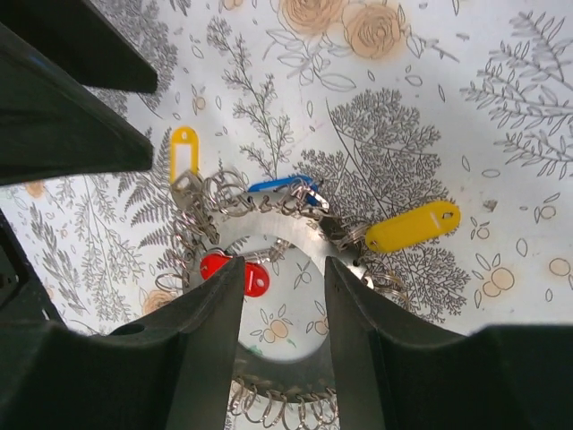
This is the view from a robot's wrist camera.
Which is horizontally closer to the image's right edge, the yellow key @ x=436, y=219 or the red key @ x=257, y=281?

The yellow key

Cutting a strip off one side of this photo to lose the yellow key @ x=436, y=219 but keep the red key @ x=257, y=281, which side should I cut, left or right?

Right

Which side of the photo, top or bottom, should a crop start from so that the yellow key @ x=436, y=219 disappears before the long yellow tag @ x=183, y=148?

Bottom

